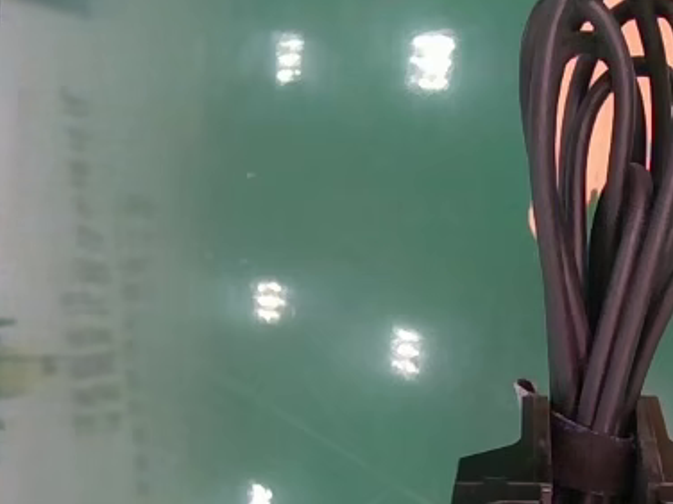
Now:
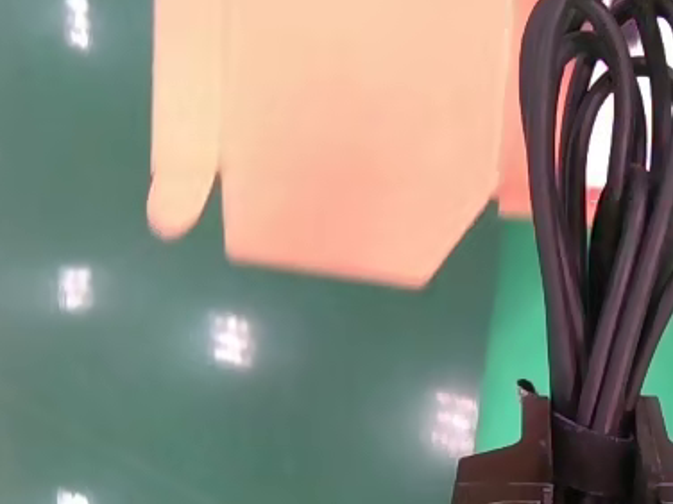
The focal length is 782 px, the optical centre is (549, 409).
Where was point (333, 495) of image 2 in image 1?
hidden
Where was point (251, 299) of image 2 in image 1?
hidden
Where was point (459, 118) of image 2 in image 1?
out of view
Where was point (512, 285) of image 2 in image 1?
out of view
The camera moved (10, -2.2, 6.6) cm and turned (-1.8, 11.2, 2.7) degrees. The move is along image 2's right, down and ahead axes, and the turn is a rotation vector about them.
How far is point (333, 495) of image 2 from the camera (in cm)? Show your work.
Match in image 1: hidden, so can't triangulate
Depth by eye ≈ 46.0 cm
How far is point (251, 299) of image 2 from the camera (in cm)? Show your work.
Match in image 1: hidden, so can't triangulate
Depth by eye ≈ 47.6 cm
